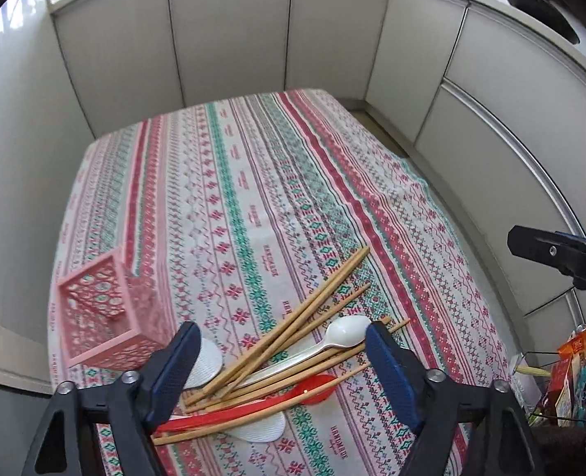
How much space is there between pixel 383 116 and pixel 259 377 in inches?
44.54

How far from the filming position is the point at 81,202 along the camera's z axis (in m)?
0.316

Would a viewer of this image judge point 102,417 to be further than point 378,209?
No

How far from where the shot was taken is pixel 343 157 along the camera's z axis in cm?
40.6

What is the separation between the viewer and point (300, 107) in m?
0.489

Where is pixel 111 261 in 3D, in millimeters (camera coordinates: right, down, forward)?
(-147, 16, 166)

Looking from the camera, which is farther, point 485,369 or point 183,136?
point 183,136

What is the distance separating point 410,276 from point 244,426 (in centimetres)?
25.6

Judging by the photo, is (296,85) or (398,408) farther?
(296,85)

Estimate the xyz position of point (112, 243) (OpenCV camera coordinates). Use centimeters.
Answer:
(-24.6, 0.3, 28.1)

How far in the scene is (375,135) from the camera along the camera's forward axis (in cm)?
103.2

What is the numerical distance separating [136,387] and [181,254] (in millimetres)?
240

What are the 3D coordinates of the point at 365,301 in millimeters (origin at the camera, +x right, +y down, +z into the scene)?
(82, 70, 270)

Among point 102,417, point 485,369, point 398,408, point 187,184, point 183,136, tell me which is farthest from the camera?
point 183,136

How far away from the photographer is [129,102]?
69.1cm

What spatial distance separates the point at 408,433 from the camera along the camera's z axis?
189 mm

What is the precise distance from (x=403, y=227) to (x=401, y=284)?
0.289 ft

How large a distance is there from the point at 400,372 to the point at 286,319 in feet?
0.589

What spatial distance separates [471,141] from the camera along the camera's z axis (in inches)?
23.84

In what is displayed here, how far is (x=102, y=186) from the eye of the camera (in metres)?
0.338

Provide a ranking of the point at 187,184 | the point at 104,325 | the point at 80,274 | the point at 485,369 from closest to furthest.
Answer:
the point at 80,274 < the point at 104,325 < the point at 485,369 < the point at 187,184

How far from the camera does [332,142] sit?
1.400 feet

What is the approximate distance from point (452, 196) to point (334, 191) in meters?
0.658
